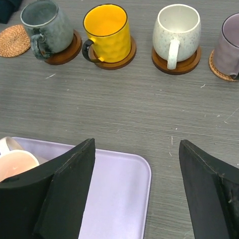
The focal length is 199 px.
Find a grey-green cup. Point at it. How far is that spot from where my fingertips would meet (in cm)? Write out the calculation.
Where the fingertips would meet: pixel (136, 143), depth ≈ 14.9 cm
Grey-green cup: pixel (45, 27), depth ≈ 39.2 cm
Forward = object depth - fingertip depth = 39.2 - 14.9 = 24.3 cm
Right of the fingertips ≈ -18.6 cm
Down from the fingertips ≈ -20.3 cm
Total distance = sqrt(forward^2 + right^2 + down^2) = sqrt(24.3^2 + (-18.6)^2 + (-20.3)^2) = 36.7 cm
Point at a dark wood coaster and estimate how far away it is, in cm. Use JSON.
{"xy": [65, 51], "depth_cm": 46.6}
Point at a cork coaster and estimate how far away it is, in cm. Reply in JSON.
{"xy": [222, 75], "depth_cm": 41.2}
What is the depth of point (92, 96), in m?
0.427
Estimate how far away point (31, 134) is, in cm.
40.3
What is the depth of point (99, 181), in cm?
35.3
